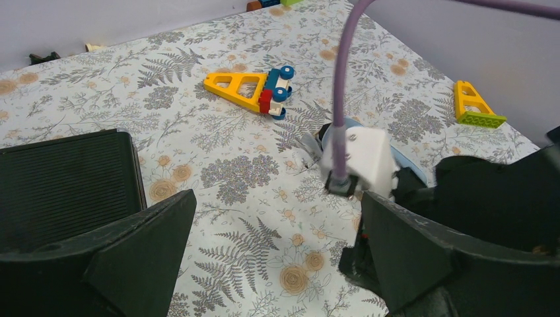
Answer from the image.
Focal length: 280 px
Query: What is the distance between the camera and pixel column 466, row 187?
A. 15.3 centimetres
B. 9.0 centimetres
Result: A
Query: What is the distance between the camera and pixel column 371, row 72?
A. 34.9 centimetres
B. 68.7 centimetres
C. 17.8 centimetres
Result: B
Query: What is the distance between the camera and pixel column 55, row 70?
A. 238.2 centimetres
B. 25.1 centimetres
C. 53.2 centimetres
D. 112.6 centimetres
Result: C
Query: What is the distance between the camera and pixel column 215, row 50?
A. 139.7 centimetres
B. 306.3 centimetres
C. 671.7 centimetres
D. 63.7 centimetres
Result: D
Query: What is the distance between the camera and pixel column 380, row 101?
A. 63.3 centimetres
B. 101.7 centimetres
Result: A
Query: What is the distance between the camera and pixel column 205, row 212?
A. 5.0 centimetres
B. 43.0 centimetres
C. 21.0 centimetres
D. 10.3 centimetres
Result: B
